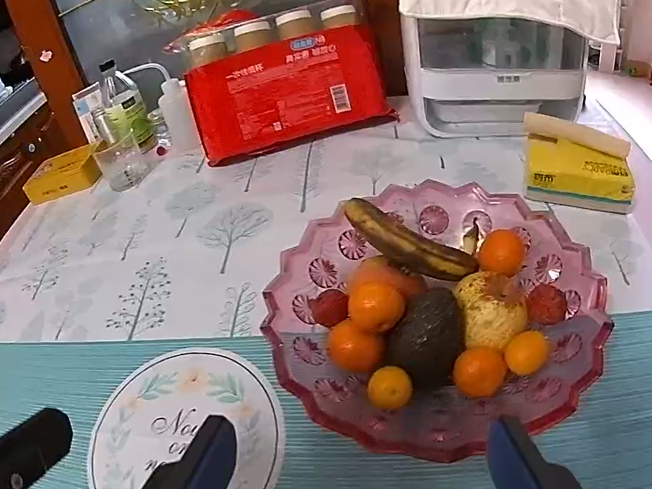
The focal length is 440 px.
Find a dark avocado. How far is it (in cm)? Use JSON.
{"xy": [424, 344], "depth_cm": 30.9}
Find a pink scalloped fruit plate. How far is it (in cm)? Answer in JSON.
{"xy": [444, 425], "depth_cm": 29.3}
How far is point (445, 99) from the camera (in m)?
0.520
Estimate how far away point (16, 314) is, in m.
0.484
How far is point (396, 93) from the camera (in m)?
0.703
